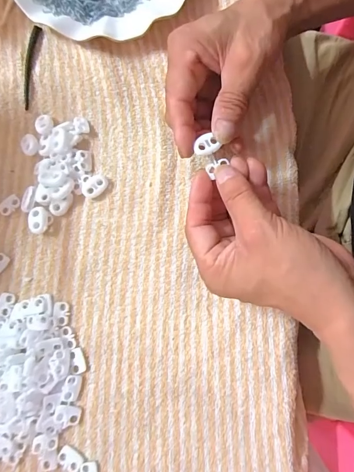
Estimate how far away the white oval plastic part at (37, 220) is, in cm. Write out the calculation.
Opposite edges: (38, 206), (38, 234)
True size ≈ 2.3 cm
Size in the image = 234 − 206 = 28 px
Focal length ≈ 350 px
Depth = focal length × true size ÷ size in the image = 350 × 2.3 ÷ 28 = 28.7 cm
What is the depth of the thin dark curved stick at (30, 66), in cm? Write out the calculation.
Opposite edges: (38, 25), (24, 109)
True size ≈ 7.9 cm
Size in the image = √((38 − 24)² + (109 − 25)²) = 85 px
Depth = focal length × true size ÷ size in the image = 350 × 7.9 ÷ 85 = 32.5 cm
